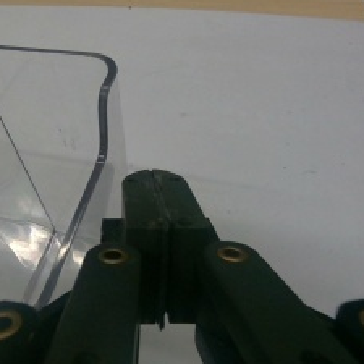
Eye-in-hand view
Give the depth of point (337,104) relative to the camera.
23.9 centimetres
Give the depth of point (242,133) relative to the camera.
22.1 centimetres
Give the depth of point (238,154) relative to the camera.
21.0 centimetres
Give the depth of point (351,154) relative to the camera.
21.4 centimetres
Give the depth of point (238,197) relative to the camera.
19.2 centimetres
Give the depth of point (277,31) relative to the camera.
28.7 centimetres
